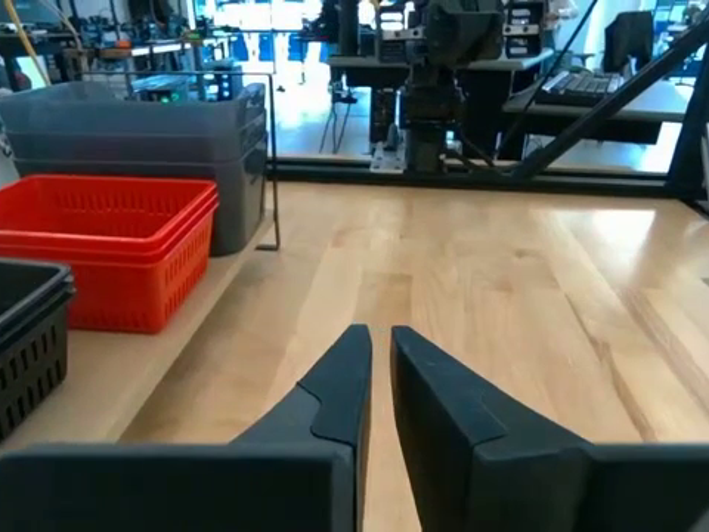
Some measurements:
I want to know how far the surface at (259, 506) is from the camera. About 36 millimetres.
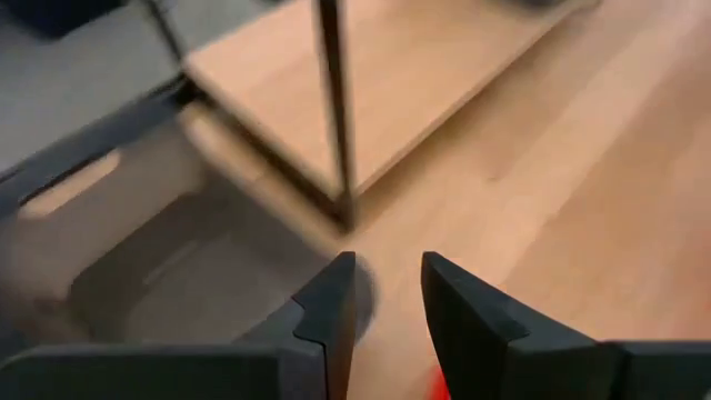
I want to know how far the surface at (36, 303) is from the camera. About 249 millimetres.
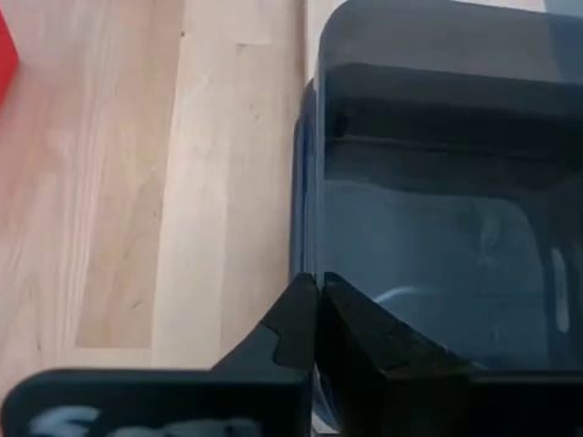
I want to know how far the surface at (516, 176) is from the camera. About 250 millimetres.
